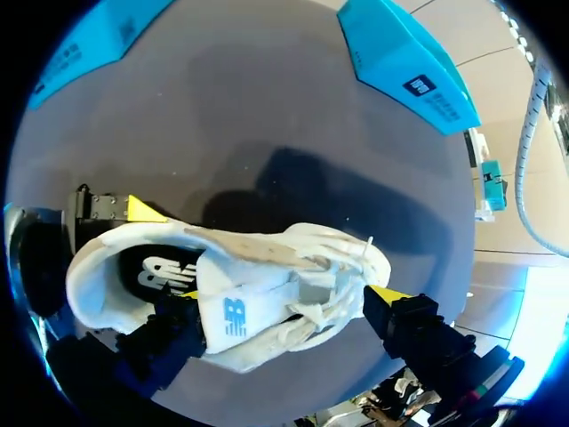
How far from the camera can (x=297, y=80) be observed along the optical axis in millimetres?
208

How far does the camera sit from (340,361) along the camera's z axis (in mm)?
235

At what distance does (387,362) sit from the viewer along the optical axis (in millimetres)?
285

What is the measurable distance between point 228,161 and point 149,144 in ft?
0.314

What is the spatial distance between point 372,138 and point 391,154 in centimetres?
4.9

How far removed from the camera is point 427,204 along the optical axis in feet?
1.035

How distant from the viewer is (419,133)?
12.50 inches

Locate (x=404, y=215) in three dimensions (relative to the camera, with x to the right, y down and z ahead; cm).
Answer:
(18.4, -0.5, 28.2)

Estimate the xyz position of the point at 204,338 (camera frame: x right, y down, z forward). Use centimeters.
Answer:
(-4.6, 6.0, 7.1)

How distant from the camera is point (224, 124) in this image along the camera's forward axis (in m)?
0.175

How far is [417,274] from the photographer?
0.303 meters

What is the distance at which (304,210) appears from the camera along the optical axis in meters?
0.211

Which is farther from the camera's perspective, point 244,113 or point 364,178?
point 364,178

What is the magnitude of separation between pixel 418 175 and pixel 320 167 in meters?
0.227

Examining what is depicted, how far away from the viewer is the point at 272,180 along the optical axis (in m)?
0.196

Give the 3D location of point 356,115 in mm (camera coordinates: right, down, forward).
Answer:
(90, -158, 244)

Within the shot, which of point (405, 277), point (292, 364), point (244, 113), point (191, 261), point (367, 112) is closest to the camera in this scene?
point (191, 261)

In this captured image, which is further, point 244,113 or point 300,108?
point 300,108

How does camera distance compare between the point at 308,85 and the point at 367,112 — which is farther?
the point at 367,112

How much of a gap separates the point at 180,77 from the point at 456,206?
67.0 centimetres

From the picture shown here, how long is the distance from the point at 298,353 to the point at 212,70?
15.31 inches

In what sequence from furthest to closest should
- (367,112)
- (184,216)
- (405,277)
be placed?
(405,277), (367,112), (184,216)

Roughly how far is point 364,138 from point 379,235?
0.479ft
